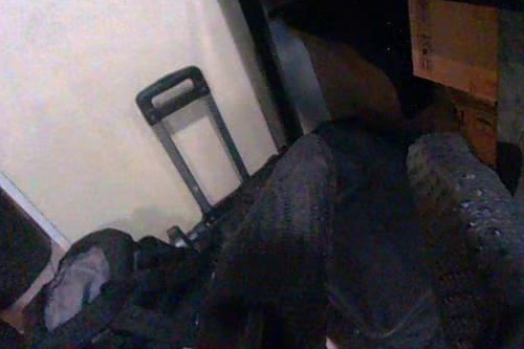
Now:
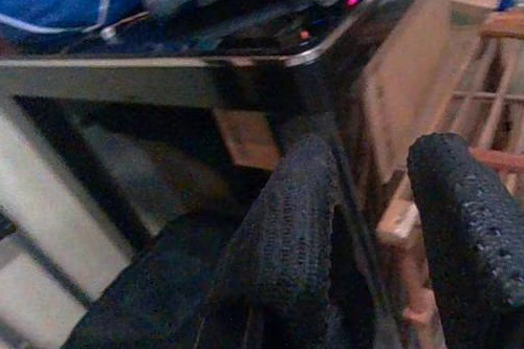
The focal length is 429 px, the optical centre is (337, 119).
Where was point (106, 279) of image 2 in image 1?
[260, 160]
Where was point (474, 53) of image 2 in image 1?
out of view
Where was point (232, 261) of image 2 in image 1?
on the gripper
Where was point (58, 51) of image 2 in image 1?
out of view
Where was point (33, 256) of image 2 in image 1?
[213, 120]
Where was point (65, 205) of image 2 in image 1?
[243, 85]
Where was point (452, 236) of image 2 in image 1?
on the gripper
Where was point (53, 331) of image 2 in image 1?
[215, 189]
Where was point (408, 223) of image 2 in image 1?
out of view
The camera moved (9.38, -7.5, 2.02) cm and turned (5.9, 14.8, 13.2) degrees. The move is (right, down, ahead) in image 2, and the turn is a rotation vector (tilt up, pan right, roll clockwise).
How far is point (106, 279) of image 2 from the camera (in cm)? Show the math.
Same point in image 1: (260, 160)
Lens distortion: small
Corrected for the turn = (260, 160) rotated by (-5.9, -14.8, -13.2) degrees = (154, 242)
Disparity in x = 154 - 106 = 48 px
Pixels from centre = 154 - 337 = -183 px
Depth = (focal length × move right - pixels from centre × move ahead) / disparity = (429 × 9.38 - (-183) × 2.02) / 48 = (4024.02 - (-369.66)) / 48 = 4393.68 / 48 = 91.5 cm
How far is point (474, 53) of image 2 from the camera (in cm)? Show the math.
Same point in image 1: out of view, so can't triangulate
Depth ≈ 71.8 cm
